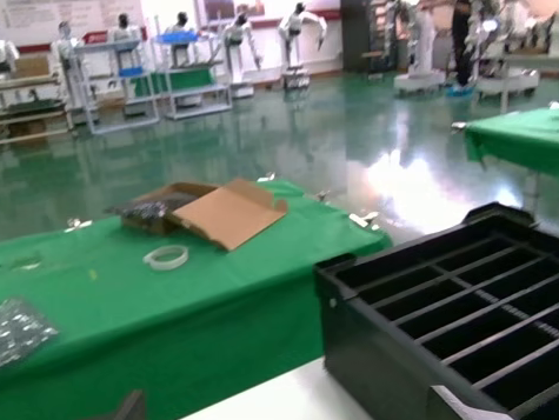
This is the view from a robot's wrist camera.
**Question:** Point 138,211 — depth?
**Answer:** 1.200 m

**Question:** Which is at a greater distance from the camera, point 261,295 or the open carton at 210,210?
**Answer:** the open carton at 210,210

**Question:** Measure point 188,131 to the open carton at 210,210, straight line.
**Answer:** 4.599 m

**Question:** What's the camera depth reading for point 361,322?
**Answer:** 0.498 m

**Question:** Report the depth value at point 124,239.
**Answer:** 1.145 m

**Question:** Looking at this photo, what's the depth of point 491,184?
**Answer:** 3.078 m

**Question:** What's the z-distance of point 326,60 from the camera?
**Answer:** 8.097 m

**Question:** What is the distance between the camera and point 188,131?
**Answer:** 5.559 m

